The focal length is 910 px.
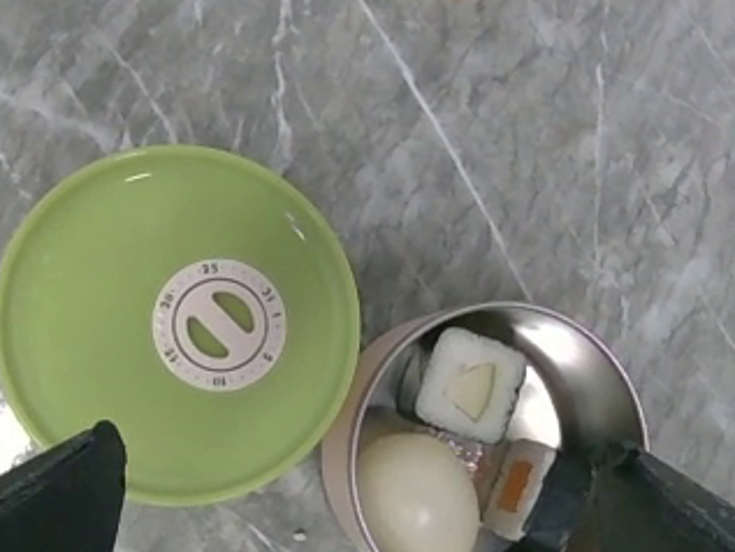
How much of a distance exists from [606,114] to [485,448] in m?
0.16

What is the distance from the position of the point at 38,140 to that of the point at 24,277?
94 mm

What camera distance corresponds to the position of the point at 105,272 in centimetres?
28.7

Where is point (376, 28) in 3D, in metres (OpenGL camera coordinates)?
(0.004, 0.104, -0.393)

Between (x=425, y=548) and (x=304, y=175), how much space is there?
15.7 cm

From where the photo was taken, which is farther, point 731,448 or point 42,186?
point 731,448

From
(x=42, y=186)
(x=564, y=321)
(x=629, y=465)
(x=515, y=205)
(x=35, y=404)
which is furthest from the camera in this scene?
(x=515, y=205)

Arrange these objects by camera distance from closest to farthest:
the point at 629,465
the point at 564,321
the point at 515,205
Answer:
the point at 629,465 < the point at 564,321 < the point at 515,205

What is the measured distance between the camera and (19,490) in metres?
0.11

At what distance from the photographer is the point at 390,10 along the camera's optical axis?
1.296 ft

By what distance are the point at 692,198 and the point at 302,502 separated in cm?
22.7

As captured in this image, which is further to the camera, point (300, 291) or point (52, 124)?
point (52, 124)

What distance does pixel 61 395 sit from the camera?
27.9cm

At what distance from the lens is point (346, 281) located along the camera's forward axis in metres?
0.30

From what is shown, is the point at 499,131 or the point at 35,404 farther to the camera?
the point at 499,131

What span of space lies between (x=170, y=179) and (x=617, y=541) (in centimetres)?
20.2

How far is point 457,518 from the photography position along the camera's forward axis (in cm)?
33.3

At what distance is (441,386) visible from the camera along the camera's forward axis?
352 millimetres

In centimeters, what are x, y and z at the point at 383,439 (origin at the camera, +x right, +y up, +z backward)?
(0.6, -6.2, -34.2)

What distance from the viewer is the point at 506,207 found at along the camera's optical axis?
399 mm

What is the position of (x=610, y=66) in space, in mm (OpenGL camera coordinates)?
(111, 95, -419)

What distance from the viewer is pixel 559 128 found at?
409 mm

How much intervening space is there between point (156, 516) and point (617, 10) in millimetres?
300
